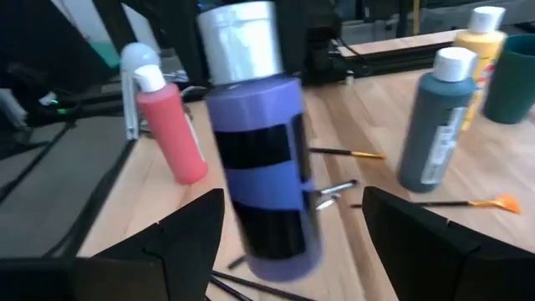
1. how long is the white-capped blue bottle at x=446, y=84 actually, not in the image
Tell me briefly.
I'd guess 6.5 inches.
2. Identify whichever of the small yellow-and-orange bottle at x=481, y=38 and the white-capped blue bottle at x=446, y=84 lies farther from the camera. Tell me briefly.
Looks like the small yellow-and-orange bottle.
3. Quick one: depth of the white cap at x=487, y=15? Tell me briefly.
The depth is 12.3 inches.
